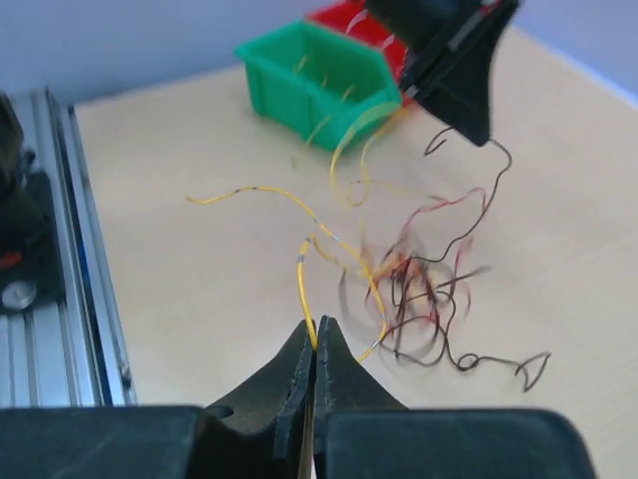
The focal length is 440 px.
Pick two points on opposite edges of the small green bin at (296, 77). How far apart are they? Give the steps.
Physical size ≈ 17.5 cm
Edge pixels: (255, 111), (383, 57)
Apparent size = √((383 − 255)² + (111 − 57)²) = 139 px
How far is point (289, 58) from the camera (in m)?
0.59
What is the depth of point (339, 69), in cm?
58.3
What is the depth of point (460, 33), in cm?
30.5
